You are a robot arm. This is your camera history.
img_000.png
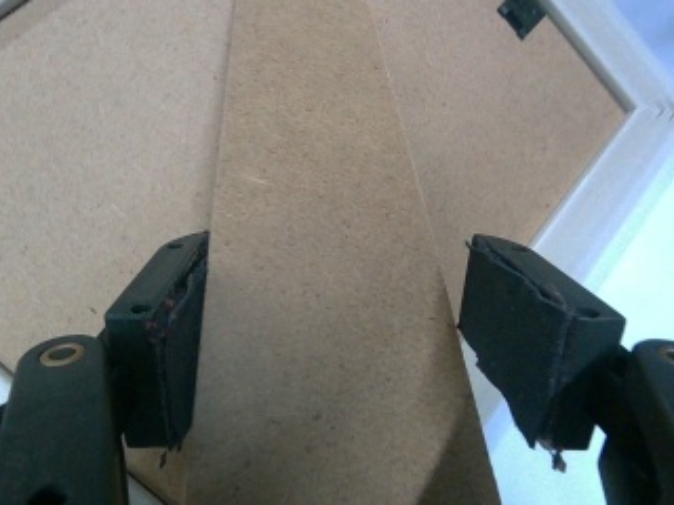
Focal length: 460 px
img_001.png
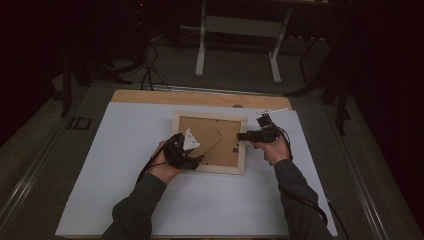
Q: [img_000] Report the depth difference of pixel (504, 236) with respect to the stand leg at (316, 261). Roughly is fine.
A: 0.08 m
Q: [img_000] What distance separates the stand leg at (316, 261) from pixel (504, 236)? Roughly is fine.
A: 0.11 m
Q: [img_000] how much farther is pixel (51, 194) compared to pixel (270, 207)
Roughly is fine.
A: 0.03 m
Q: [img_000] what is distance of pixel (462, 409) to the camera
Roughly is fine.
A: 0.08 m
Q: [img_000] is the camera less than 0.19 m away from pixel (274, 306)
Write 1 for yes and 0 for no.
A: 1
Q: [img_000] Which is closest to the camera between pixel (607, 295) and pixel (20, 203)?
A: pixel (20, 203)
